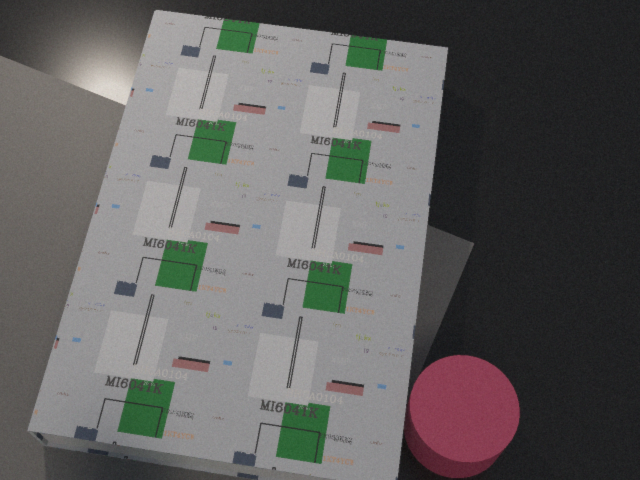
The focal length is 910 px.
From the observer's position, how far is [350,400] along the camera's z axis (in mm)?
420

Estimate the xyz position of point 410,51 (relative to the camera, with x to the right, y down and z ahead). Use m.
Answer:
(0.051, -0.105, 0.510)

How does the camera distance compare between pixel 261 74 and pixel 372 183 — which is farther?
pixel 261 74

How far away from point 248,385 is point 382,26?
248 millimetres

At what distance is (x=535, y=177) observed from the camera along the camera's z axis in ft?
1.669

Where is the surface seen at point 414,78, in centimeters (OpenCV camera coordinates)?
(5.2, -8.9, 50.1)

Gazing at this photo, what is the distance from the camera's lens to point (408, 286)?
1.464 ft

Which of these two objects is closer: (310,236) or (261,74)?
(310,236)

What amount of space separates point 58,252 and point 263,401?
147mm

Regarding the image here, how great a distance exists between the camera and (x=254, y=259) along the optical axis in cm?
45.2

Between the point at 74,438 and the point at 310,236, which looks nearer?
the point at 74,438

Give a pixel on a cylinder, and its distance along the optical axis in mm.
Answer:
[460,416], 414 mm

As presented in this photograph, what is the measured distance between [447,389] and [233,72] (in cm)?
21.0

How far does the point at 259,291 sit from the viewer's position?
444mm

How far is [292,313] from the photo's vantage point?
0.439 m

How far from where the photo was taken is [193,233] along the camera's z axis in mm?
458

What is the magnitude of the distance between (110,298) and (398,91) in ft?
0.621

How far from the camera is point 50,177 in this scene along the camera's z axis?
505 millimetres
